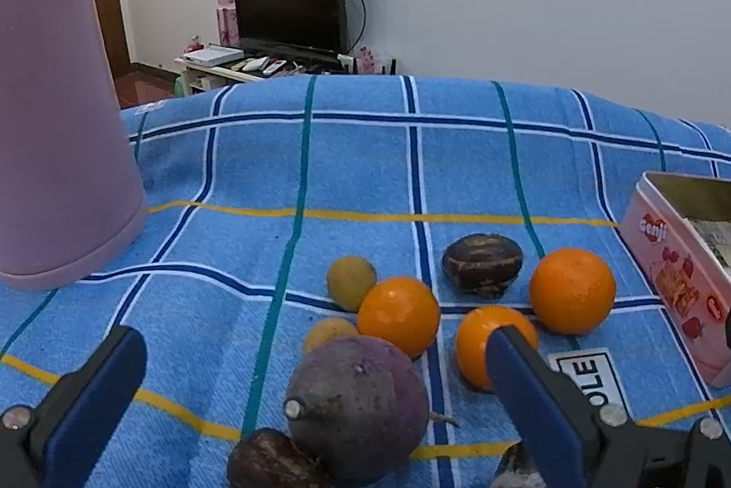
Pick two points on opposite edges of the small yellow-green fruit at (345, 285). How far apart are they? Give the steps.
Physical size ~ 2.6 cm
Endpoints: (334, 303), (364, 258)
Size in the image = sqrt((364 - 334)**2 + (303 - 258)**2) = 54 px
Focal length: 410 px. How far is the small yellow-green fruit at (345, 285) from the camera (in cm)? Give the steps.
Distance = focal length * physical size / size in the image = 410 * 2.6 / 54 = 19.7 cm
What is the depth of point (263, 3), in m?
1.811
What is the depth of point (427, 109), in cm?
29.5
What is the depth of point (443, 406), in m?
0.152
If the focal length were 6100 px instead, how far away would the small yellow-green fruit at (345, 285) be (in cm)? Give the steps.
Distance = focal length * physical size / size in the image = 6100 * 2.6 / 54 = 293.7 cm
